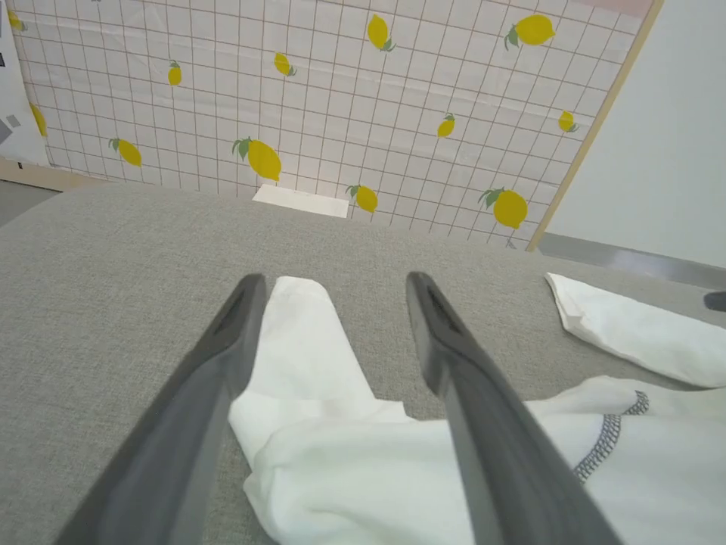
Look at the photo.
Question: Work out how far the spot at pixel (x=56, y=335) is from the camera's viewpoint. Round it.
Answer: About 20 cm from the camera.

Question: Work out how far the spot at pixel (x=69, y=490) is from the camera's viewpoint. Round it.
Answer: About 14 cm from the camera.

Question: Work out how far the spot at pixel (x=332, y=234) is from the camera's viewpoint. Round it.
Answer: About 36 cm from the camera.

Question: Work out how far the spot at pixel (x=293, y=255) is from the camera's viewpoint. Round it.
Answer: About 31 cm from the camera.

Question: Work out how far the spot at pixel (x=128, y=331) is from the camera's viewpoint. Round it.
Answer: About 21 cm from the camera.

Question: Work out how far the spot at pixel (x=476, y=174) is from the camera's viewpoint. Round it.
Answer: About 86 cm from the camera.

